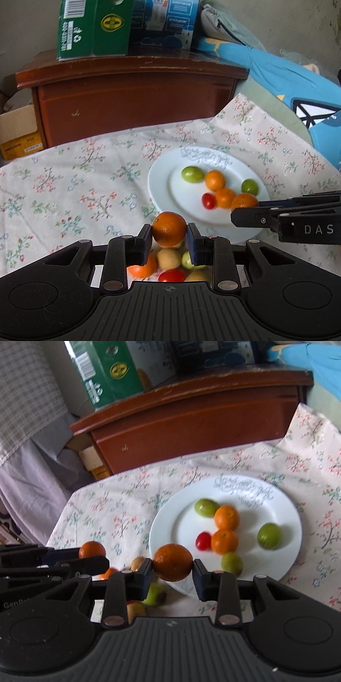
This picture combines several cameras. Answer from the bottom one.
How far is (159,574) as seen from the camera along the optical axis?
0.137 meters

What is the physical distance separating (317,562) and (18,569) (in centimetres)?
29.1

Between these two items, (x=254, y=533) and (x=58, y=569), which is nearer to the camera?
(x=58, y=569)

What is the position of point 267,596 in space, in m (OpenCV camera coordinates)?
(0.039, 0.034, 0.066)

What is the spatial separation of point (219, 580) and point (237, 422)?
0.325 metres

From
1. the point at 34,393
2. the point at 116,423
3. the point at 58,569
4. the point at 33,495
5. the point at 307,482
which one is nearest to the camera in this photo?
the point at 58,569

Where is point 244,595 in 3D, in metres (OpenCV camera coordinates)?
(0.036, 0.041, 0.084)

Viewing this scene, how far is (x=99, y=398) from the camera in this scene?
1.001 feet

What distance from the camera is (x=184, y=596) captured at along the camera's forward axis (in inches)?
8.12

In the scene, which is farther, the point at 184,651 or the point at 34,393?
the point at 34,393

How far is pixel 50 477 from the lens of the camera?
1.664 feet

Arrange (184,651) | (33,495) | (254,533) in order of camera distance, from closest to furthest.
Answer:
(184,651), (254,533), (33,495)

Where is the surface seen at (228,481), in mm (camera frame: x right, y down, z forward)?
(93, -48, 300)

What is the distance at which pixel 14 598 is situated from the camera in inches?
3.09

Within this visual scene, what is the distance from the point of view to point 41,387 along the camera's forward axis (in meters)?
0.425

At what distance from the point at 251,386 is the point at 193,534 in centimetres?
26.4

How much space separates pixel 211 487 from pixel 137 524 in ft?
0.434

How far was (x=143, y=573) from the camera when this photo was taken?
105 mm

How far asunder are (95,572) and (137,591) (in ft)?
0.251

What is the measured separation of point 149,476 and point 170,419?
0.407ft

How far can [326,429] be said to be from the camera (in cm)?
22.5

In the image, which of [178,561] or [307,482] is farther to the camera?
[307,482]

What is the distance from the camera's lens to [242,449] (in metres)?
0.361
